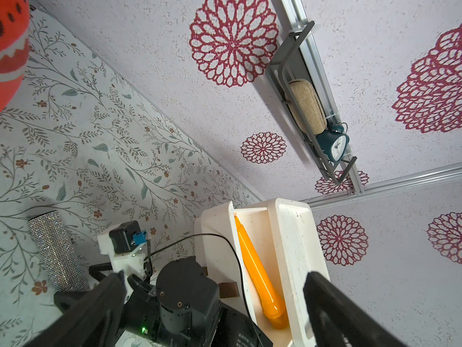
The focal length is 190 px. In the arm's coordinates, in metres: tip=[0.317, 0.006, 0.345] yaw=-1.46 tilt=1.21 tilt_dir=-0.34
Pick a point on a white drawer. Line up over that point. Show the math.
White drawer: pixel (216, 228)
Spot straight below the gripper: (45, 289)
Gap right in the image ≈ 0.192 m
Gap up in the image ≈ 0.093 m
Image right, in the arm's axes = (cos(yaw), sin(yaw)) = (cos(-1.46), sin(-1.46)) = (0.111, -0.994)
Image up, in the arm's axes = (-sin(yaw), cos(yaw)) = (0.994, 0.111)
Move = gap right * image right + gap up * image up = 0.192 * (0.111, -0.994) + 0.093 * (0.994, 0.111) = (0.114, -0.181) m
Target = tip + move = (0.317, 0.006) + (0.114, -0.181) = (0.431, -0.175) m
Length of the move = sqrt(0.114^2 + (-0.181)^2) = 0.214 m
Lined up already (within 0.02 m)? 0.214 >= 0.02, so no
